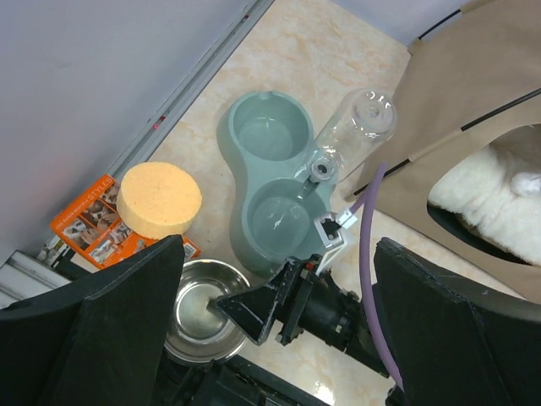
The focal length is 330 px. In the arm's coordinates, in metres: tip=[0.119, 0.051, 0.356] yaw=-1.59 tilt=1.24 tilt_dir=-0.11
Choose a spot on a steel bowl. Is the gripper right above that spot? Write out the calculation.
Steel bowl: at (201, 336)
Where the gripper would land: (219, 302)
Error right in the image: about -0.020 m
Error up in the image: about -0.045 m
Image right, in the arm's axes = (cos(yaw), sin(yaw)) = (cos(-1.59), sin(-1.59)) = (-0.019, -1.000)
Image up, in the arm's axes = (-sin(yaw), cos(yaw)) = (1.000, -0.019)
Move = error right * image right + error up * image up = -0.020 * (-0.019, -1.000) + (-0.045) * (1.000, -0.019) = (-0.045, 0.021) m
New position = tip + move = (0.119, 0.051) + (-0.045, 0.021) = (0.074, 0.072) m
Distance to move = sqrt((-0.045)^2 + 0.021^2) = 0.050 m
Lined up (within 0.02 m)? 0.050 >= 0.02, so no
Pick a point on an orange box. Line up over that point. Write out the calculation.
Orange box: at (89, 226)
Where the gripper would land: (219, 302)
Error right in the image: about -0.179 m
Error up in the image: about 0.091 m
Image right, in the arm's axes = (cos(yaw), sin(yaw)) = (cos(-1.59), sin(-1.59)) = (-0.019, -1.000)
Image up, in the arm's axes = (-sin(yaw), cos(yaw)) = (1.000, -0.019)
Move = error right * image right + error up * image up = -0.179 * (-0.019, -1.000) + 0.091 * (1.000, -0.019) = (0.094, 0.177) m
New position = tip + move = (0.119, 0.051) + (0.094, 0.177) = (0.213, 0.228) m
Distance to move = sqrt(0.094^2 + 0.177^2) = 0.200 m
Lined up to begin with (within 0.02 m)? 0.200 >= 0.02, so no
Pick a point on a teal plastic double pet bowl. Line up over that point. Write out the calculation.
Teal plastic double pet bowl: at (265, 134)
Where the gripper would land: (219, 302)
Error right in the image: about 0.062 m
Error up in the image: about 0.274 m
Image right, in the arm's axes = (cos(yaw), sin(yaw)) = (cos(-1.59), sin(-1.59)) = (-0.019, -1.000)
Image up, in the arm's axes = (-sin(yaw), cos(yaw)) = (1.000, -0.019)
Move = error right * image right + error up * image up = 0.062 * (-0.019, -1.000) + 0.274 * (1.000, -0.019) = (0.273, -0.067) m
New position = tip + move = (0.119, 0.051) + (0.273, -0.067) = (0.392, -0.016) m
Distance to move = sqrt(0.273^2 + (-0.067)^2) = 0.281 m
Lined up to begin with (within 0.02 m)? 0.281 >= 0.02, so no
